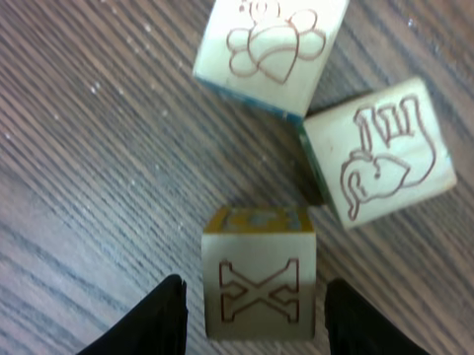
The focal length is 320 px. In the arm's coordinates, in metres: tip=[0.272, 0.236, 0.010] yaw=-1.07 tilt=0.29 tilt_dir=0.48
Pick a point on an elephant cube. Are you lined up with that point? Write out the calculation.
Elephant cube: at (379, 157)
Spot straight below the gripper: (263, 293)
Gap right in the image: about 0.028 m
Gap up in the image: about 0.041 m
Image right, in the arm's axes = (cos(yaw), sin(yaw)) = (cos(-1.07), sin(-1.07)) = (0.480, -0.877)
Image up, in the arm's axes = (-sin(yaw), cos(yaw)) = (0.877, 0.480)
Move = gap right * image right + gap up * image up = 0.028 * (0.480, -0.877) + 0.041 * (0.877, 0.480) = (0.049, -0.005) m
Goal = tip + move = (0.272, 0.236) + (0.049, -0.005) = (0.321, 0.231) m
Length of the move = sqrt(0.049^2 + (-0.005)^2) = 0.049 m
Lined up (within 0.02 m)? 0.049 >= 0.02, so no
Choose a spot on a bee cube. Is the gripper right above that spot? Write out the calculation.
Bee cube: at (259, 249)
Spot straight below the gripper: (263, 293)
Gap right in the image: about -0.001 m
Gap up in the image: about 0.017 m
Image right, in the arm's axes = (cos(yaw), sin(yaw)) = (cos(-1.07), sin(-1.07)) = (0.480, -0.877)
Image up, in the arm's axes = (-sin(yaw), cos(yaw)) = (0.877, 0.480)
Move = gap right * image right + gap up * image up = -0.001 * (0.480, -0.877) + 0.017 * (0.877, 0.480) = (0.014, 0.009) m
Goal = tip + move = (0.272, 0.236) + (0.014, 0.009) = (0.286, 0.245) m
Length of the move = sqrt(0.014^2 + 0.009^2) = 0.017 m
Lined up (within 0.02 m)? 0.017 < 0.02, so yes
